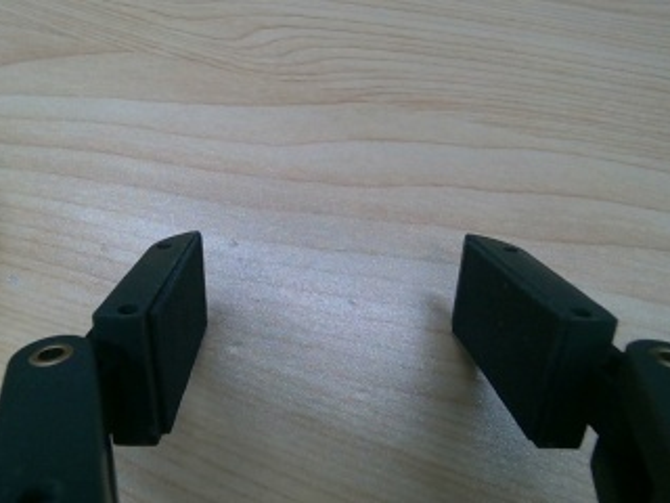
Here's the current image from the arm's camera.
If I drew a straight line from the point at (72, 141) to the point at (585, 304), how long would it be, in inches? Round it. Leave out the unit. -> 5
The point at (327, 68) is further than the point at (331, 361) by how much, in inches? Round it. Leave out the unit. -> 2
Roughly how far is the point at (30, 133) from the point at (281, 122) in the actual scene, in inches? Round it. Leave out the unit. -> 3
How much deeper does the point at (315, 105) sit in the image than the point at (585, 304), in inches? Round it. Leave out the unit. -> 3
how far between the point at (331, 361) and the point at (315, 105)
Give it in inches. Round it. Leave out the unit. -> 3
